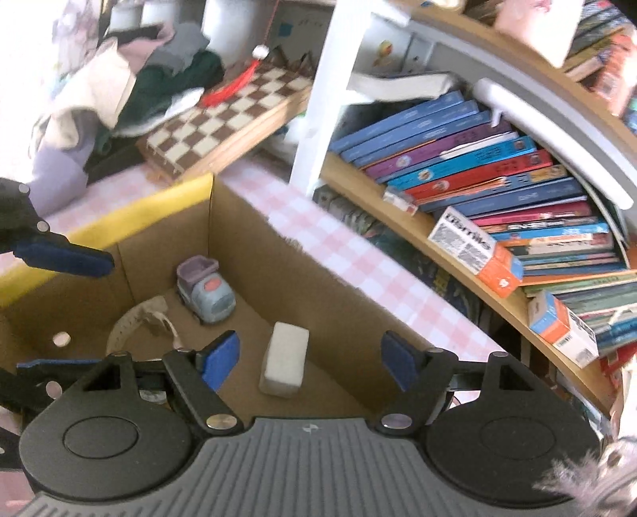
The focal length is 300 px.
Q: Order the spot at pixel (177, 118) and the spot at pixel (102, 117) by distance to the camera: which is closest?
A: the spot at pixel (102, 117)
Q: Looking at this photo, would you say the spot at pixel (473, 103) is nearer to the camera than the spot at pixel (332, 371)? True or false?
A: false
Q: depth check: the spot at pixel (385, 34) beyond the spot at pixel (203, 197)? True or false?
A: true
Q: Guess how far the spot at pixel (235, 259) is from the lens. (in cm)
A: approx. 26.4 cm
